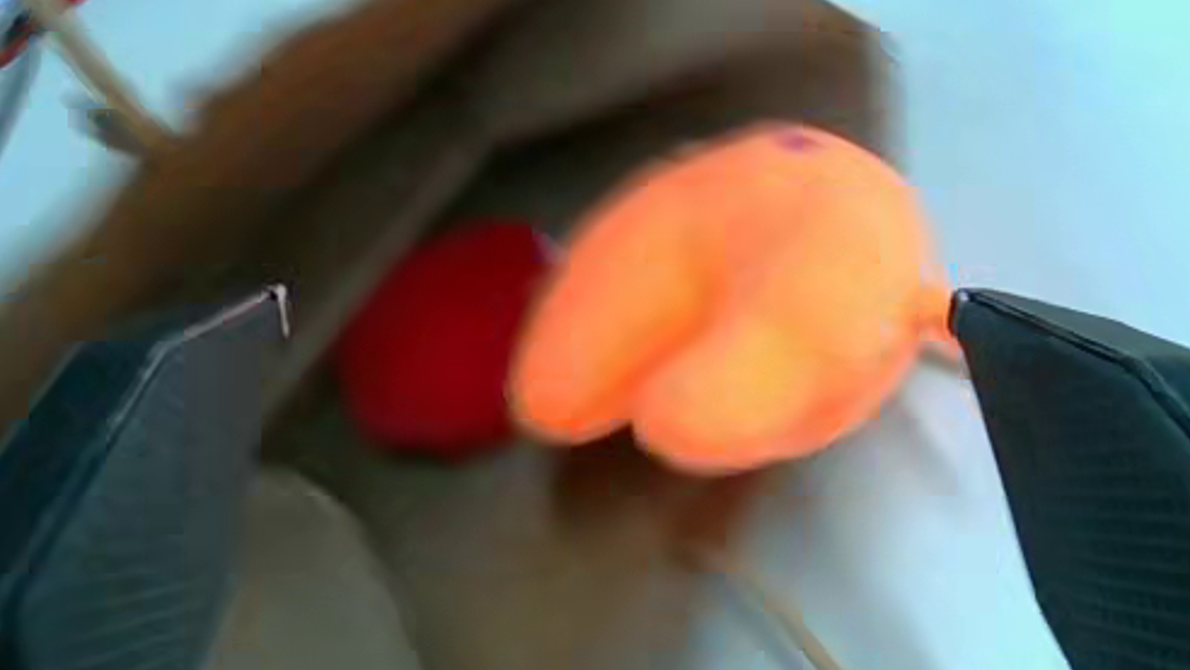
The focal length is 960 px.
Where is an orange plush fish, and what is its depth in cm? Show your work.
Location: (729, 301)
Opposite edges: (509, 381), (932, 240)
Apparent size = √((932 - 509)² + (381 - 240)²) = 446 px
Real size ≈ 9.0 cm
Depth = focal length × real size / apparent size = 960 × 9.0 / 446 = 19.4 cm
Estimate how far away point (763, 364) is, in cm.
17.2
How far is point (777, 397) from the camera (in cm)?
17.1
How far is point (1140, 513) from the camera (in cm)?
7.1
